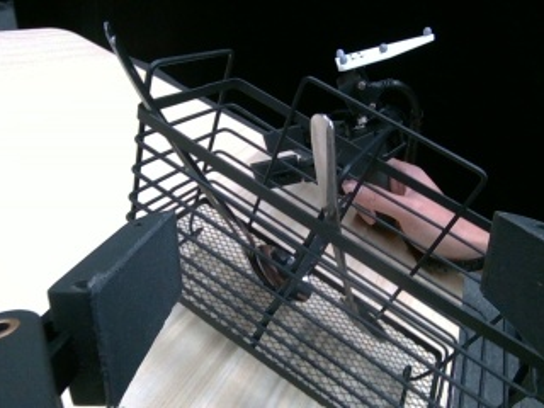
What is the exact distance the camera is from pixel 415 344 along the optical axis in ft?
0.842

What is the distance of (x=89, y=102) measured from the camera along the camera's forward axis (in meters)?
0.403

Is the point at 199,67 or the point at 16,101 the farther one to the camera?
the point at 199,67

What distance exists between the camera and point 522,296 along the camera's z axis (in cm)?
8.0

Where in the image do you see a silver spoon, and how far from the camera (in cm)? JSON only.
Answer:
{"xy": [325, 167], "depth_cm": 11.5}

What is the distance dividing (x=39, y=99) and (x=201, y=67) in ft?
3.411

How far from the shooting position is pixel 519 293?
81mm

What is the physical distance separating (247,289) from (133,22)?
1.512 meters

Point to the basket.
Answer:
[220,128]

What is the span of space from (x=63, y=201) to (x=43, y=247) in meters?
0.047

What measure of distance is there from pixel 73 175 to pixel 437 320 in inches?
12.79

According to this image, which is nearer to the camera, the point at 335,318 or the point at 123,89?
the point at 335,318

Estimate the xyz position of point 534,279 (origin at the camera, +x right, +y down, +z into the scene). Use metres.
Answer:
(0.057, 0.017, 0.076)

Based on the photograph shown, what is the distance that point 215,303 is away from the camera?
0.255m

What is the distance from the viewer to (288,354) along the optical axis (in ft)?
0.770

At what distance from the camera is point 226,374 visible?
21.9 centimetres

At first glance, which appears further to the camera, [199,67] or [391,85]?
[199,67]

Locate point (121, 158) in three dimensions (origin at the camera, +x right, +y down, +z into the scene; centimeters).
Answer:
(-13.6, -4.1, 34.7)

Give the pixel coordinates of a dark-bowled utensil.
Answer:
[277,264]

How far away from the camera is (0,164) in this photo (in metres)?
0.302
